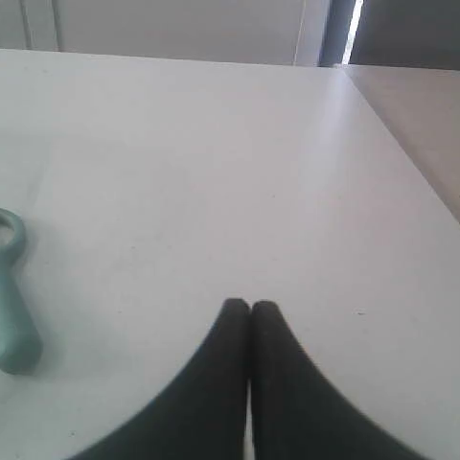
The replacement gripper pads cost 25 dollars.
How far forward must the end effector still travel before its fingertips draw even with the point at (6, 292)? 16.9 centimetres
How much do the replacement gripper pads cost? 25 dollars
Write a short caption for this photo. A robot gripper reaches over a nearly bare white table.
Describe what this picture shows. A pale, mostly bare tabletop is seen from a gripper whose dark fingers show at the bottom, with a green object that has a ring-shaped end partly in view at the left edge.
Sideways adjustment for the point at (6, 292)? left by 15.7 centimetres
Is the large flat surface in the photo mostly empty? Yes, most of the surface is empty.
